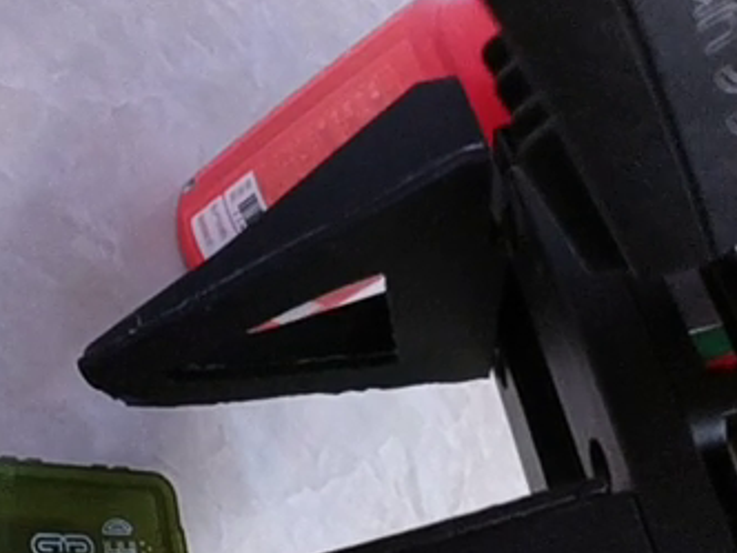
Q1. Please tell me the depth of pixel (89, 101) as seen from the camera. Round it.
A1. 20 centimeters

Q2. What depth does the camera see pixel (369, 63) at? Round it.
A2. 17 centimeters

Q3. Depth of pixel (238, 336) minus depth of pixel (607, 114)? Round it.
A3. 7 centimeters

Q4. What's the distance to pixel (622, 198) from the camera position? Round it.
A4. 6 centimeters

